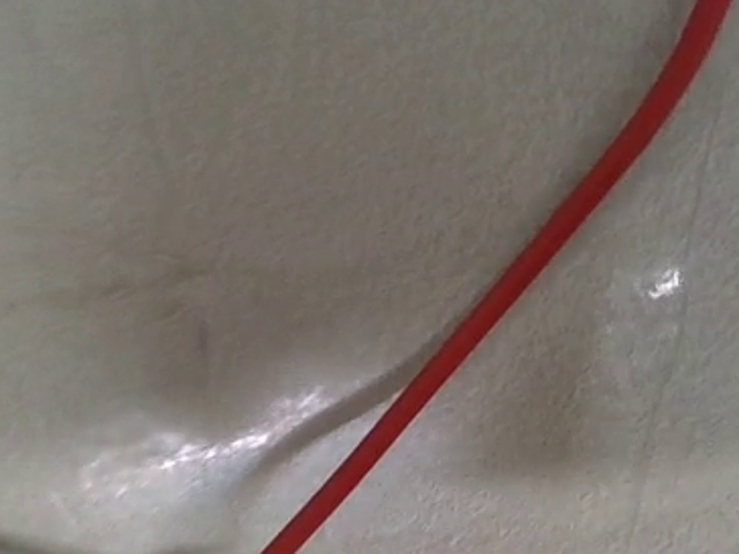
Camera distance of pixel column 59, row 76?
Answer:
9.1 cm
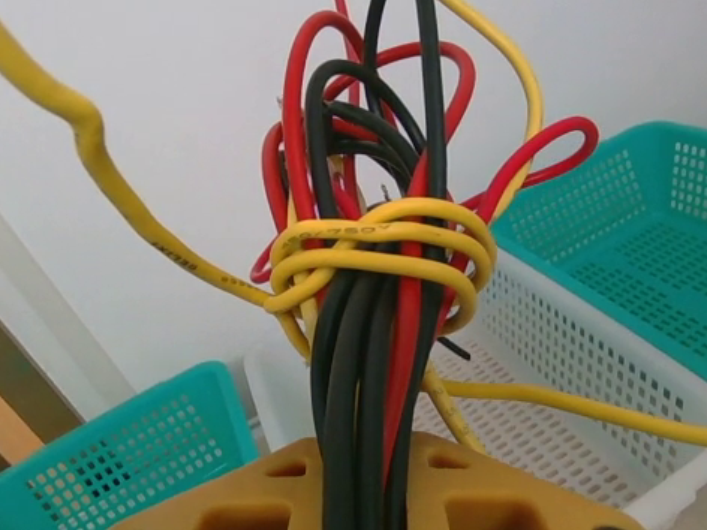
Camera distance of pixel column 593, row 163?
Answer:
65.1 cm
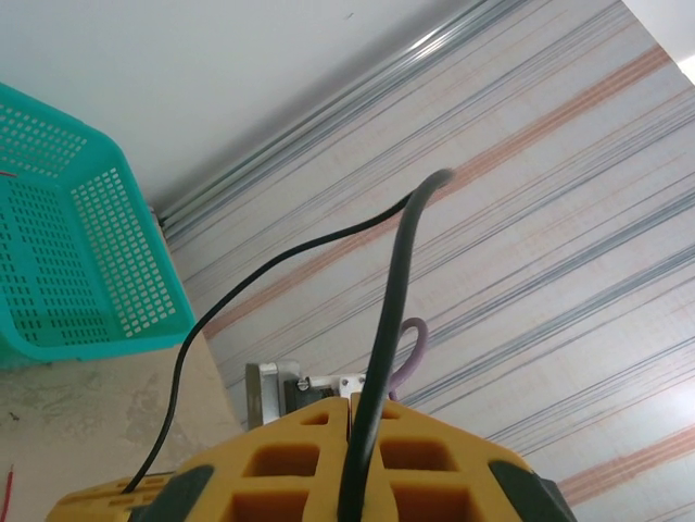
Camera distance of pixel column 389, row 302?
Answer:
7.2 cm
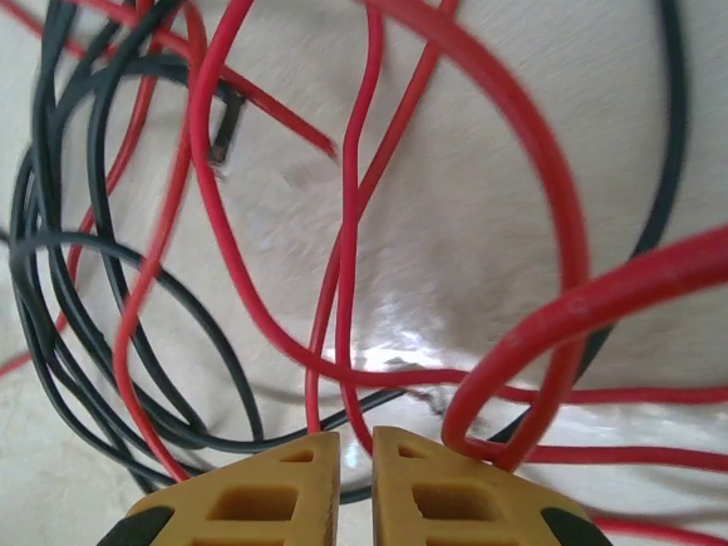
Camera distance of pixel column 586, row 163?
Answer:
9.2 cm
